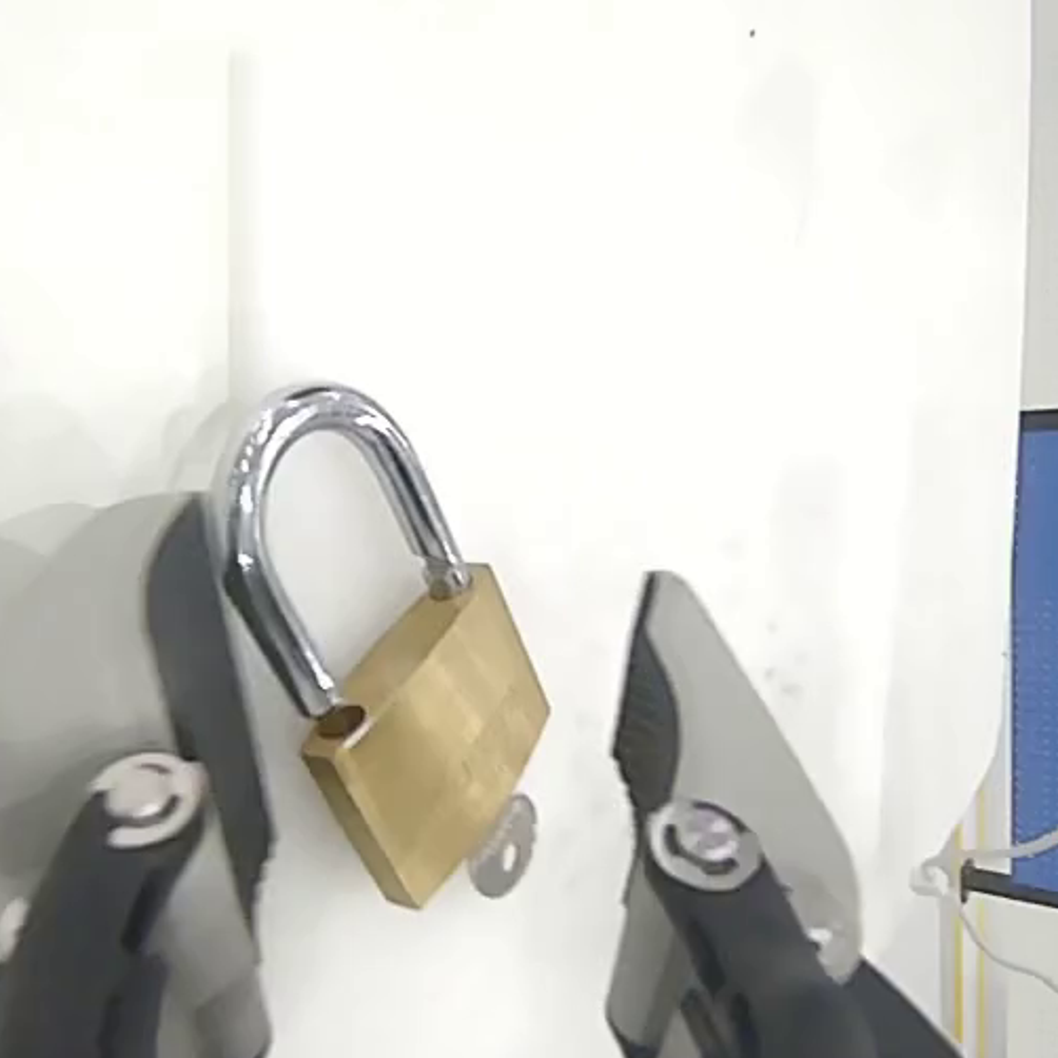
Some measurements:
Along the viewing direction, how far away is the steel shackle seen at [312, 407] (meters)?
0.141 m
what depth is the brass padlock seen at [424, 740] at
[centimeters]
15.3 cm
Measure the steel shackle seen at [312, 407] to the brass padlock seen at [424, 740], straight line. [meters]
0.052 m
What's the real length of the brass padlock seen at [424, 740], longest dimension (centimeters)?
7.7 cm
